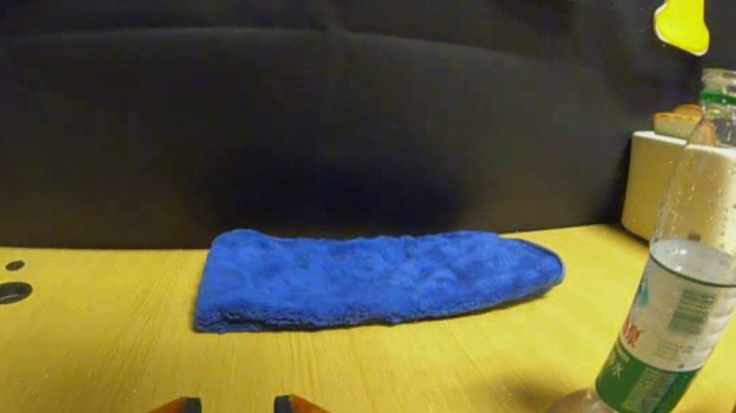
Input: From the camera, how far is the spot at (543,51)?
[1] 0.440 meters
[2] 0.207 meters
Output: [1] 0.440 meters
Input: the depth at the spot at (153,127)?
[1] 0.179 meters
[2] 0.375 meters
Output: [2] 0.375 meters
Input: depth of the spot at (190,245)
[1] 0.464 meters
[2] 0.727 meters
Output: [1] 0.464 meters
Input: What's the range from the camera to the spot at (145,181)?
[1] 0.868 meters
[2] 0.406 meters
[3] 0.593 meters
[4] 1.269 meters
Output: [2] 0.406 meters
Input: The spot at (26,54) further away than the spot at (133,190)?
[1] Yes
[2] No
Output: [2] No
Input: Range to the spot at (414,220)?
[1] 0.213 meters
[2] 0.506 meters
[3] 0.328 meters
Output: [2] 0.506 meters
